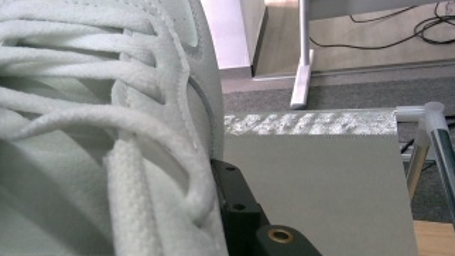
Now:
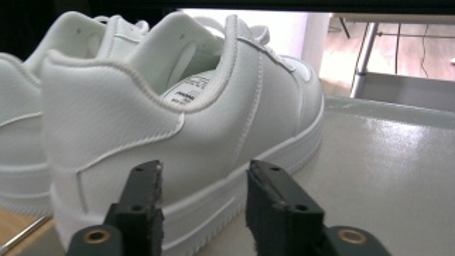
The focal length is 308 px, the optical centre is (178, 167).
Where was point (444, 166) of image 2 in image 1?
[387, 204]
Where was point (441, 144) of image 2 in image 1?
[381, 166]
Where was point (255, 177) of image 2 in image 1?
on the gripper
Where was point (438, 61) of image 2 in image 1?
out of view
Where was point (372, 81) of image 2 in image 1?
out of view
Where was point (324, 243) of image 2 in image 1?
on the gripper
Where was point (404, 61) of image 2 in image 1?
out of view
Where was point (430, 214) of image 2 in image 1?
out of view
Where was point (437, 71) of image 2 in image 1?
out of view
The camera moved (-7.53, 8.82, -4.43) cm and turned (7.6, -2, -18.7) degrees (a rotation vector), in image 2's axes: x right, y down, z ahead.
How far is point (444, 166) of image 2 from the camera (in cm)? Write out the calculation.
In image 1: (387, 204)
Lens distortion: small
Corrected for the turn = (387, 204) rotated by (-7.6, 2, 18.7) degrees = (380, 319)
Shift in y = 319 - 166 = 153 px
Pixels from centre = 319 - 167 = 152 px
Depth = (focal length * move down - pixels from centre * move ahead) / shift = (308 * 8.82 - 152 * (-4.43)) / 153 = (2716.56 - (-673.36)) / 153 = 3389.92 / 153 = 22.2 cm
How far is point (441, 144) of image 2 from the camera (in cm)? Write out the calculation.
In image 1: (381, 166)
Lens distortion: small
Corrected for the turn = (381, 166) rotated by (-7.6, 2, 18.7) degrees = (384, 277)
Shift in y = 277 - 144 = 133 px
Pixels from centre = 277 - 167 = 110 px
Depth = (focal length * move down - pixels from centre * move ahead) / shift = (308 * 8.82 - 110 * (-4.43)) / 133 = (2716.56 - (-487.3)) / 133 = 3203.86 / 133 = 24.1 cm
